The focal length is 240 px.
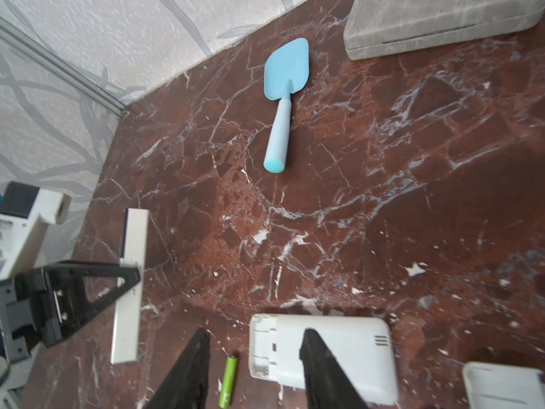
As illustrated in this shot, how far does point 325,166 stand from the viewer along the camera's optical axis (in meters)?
0.281

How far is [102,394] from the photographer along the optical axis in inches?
13.44

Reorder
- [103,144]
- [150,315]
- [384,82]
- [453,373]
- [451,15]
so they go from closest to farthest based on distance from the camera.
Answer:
[453,373] → [451,15] → [384,82] → [150,315] → [103,144]

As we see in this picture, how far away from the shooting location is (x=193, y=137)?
437 millimetres

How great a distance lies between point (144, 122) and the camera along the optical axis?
570 mm

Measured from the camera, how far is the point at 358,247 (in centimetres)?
23.6

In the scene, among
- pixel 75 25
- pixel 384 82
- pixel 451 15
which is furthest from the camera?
pixel 75 25

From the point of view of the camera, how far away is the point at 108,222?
503 mm

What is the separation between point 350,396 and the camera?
0.207 feet

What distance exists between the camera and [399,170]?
0.241 metres

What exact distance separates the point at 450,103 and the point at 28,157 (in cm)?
83.4

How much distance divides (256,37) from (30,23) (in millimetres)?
541

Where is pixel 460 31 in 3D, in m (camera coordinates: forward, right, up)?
(0.241, 0.175, 0.152)

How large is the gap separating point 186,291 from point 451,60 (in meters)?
0.391

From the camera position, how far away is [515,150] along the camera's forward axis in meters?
0.204

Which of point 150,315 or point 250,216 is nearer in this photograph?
point 250,216

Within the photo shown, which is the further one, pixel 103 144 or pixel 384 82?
pixel 103 144

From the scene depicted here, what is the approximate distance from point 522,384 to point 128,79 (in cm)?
85.1

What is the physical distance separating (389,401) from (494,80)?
0.857 feet

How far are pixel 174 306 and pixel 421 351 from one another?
0.938ft

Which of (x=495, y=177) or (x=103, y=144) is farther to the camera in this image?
(x=103, y=144)

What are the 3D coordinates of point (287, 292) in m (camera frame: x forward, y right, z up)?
(0.255, 0.014, -0.087)

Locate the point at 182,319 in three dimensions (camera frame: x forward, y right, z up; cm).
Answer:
(31.2, -12.1, -14.4)
